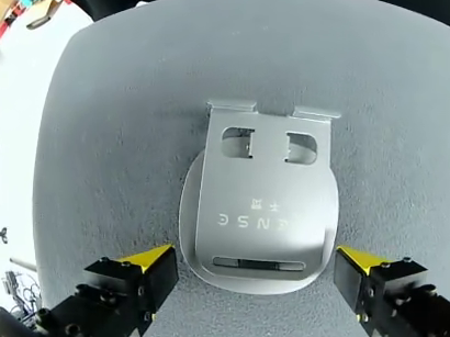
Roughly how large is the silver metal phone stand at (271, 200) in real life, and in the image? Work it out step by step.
Actual size ~ 8.2 cm
Edge pixels: (183, 190), (338, 208)
Size in pixels = sqrt((338 - 183)**2 + (208 - 190)**2) = 156 px
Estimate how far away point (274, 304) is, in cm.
11.1
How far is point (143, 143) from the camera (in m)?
0.121
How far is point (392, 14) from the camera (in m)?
0.142
